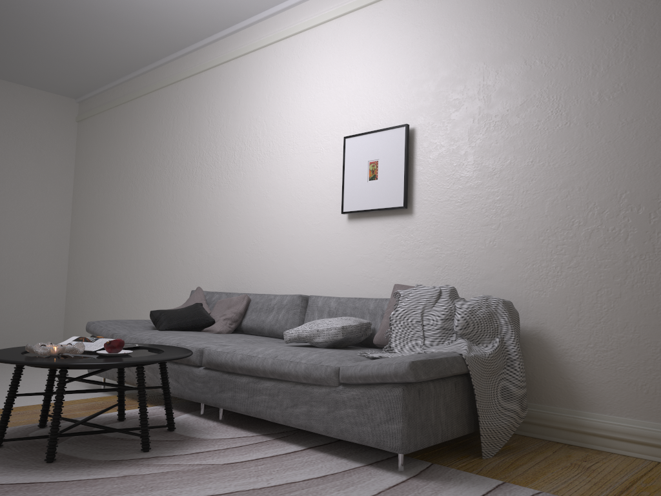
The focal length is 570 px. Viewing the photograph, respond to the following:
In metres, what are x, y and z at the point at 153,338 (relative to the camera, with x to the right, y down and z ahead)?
(-1.33, 0.59, 3.80)

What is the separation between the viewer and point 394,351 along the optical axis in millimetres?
3045

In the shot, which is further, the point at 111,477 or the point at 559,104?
the point at 559,104

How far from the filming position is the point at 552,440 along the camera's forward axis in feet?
10.2

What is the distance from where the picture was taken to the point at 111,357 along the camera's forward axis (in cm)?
272

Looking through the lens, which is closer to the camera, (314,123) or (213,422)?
(213,422)

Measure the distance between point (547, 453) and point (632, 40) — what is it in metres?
2.18

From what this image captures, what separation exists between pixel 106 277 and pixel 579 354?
5459mm

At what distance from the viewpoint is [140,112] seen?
21.1 feet

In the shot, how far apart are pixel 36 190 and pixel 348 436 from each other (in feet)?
20.5

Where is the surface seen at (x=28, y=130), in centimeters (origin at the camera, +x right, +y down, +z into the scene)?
(-403, -147, 708)

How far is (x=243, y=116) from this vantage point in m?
5.17

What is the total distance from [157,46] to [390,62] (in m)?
2.94

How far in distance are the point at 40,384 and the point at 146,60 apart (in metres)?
3.53

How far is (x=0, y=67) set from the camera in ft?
21.3

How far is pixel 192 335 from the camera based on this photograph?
12.6 ft

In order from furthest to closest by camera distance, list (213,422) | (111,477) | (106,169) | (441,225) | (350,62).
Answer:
(106,169), (350,62), (441,225), (213,422), (111,477)

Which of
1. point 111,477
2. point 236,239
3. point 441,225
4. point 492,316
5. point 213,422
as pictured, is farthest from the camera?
point 236,239

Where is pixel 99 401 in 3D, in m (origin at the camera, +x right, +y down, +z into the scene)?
(-1.69, 1.02, 3.82)

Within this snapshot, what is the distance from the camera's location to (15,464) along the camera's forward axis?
2413 mm

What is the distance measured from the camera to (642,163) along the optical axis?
2.92 meters

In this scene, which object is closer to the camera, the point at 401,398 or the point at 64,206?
the point at 401,398

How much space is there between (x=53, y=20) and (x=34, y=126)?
2291 mm
